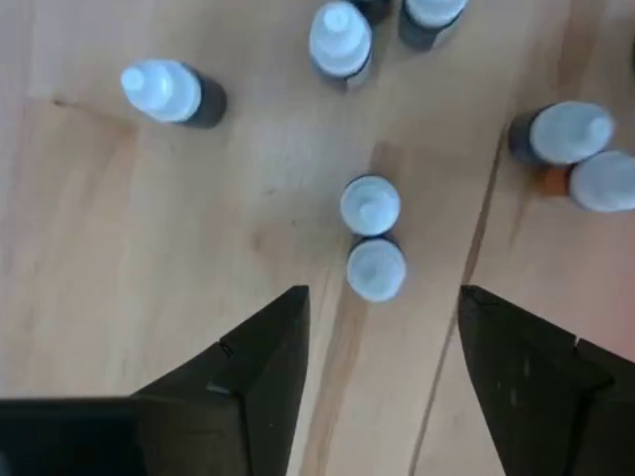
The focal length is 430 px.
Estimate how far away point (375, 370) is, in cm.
17.0
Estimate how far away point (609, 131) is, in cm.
11.0
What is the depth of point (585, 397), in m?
0.060
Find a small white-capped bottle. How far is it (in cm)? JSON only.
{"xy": [614, 180], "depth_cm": 11.7}
